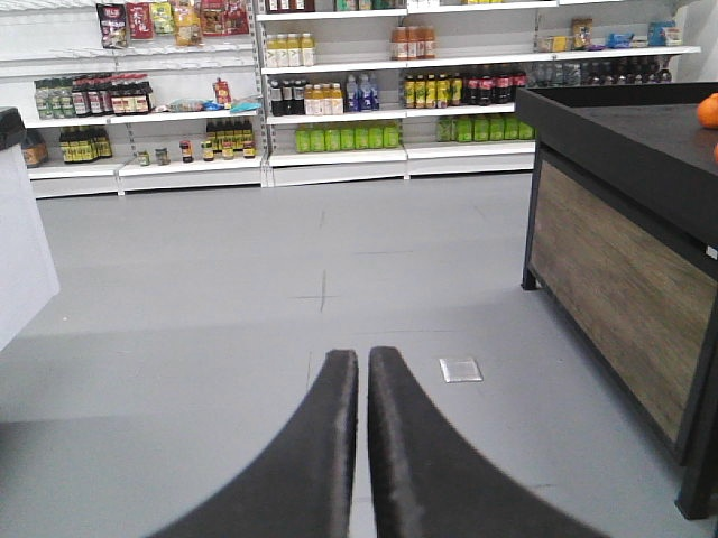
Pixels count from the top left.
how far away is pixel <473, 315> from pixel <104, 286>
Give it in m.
1.54 meters
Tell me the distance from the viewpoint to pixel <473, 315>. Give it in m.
2.01 meters
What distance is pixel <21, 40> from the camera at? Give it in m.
3.59 meters
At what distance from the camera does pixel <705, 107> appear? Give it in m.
1.53 meters
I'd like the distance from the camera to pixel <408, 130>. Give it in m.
3.85 meters
